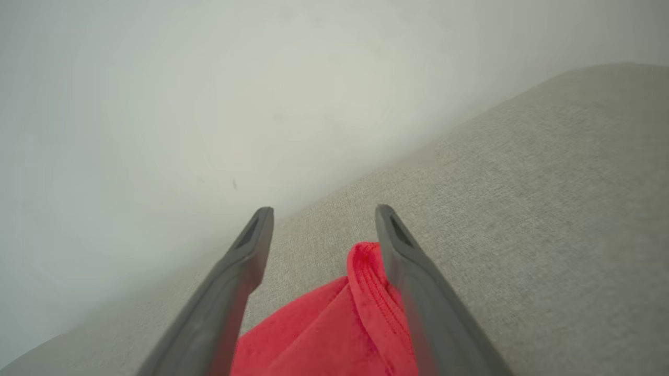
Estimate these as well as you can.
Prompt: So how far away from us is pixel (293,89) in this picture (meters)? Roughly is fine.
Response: around 0.34 m

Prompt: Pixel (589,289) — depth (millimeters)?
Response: around 122 mm

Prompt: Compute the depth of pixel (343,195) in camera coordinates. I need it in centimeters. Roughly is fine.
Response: around 27 cm

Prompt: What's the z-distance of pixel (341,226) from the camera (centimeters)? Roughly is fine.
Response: around 23 cm

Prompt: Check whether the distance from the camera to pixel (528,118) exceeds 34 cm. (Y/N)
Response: N

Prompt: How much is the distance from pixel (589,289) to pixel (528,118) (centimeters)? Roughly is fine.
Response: around 16 cm

